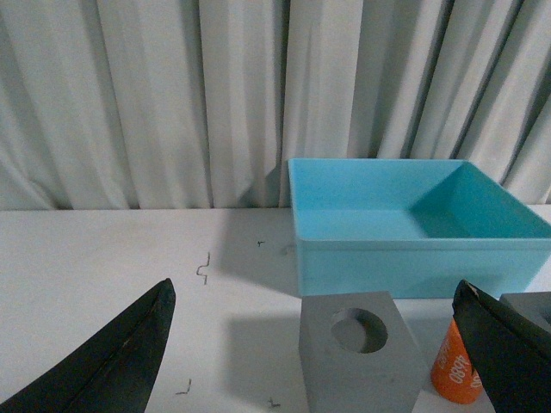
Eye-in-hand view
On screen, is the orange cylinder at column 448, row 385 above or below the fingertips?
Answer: The orange cylinder at column 448, row 385 appears below the fingertips in the 2D image.
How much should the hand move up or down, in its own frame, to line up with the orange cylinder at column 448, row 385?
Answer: You'd move 235 mm down.
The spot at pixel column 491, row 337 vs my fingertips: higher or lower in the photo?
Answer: In the photo, the spot at pixel column 491, row 337 appears lower than the fingertips.
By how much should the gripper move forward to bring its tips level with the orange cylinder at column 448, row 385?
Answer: 120 mm.
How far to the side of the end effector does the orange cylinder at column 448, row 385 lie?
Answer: That's 156 mm right.
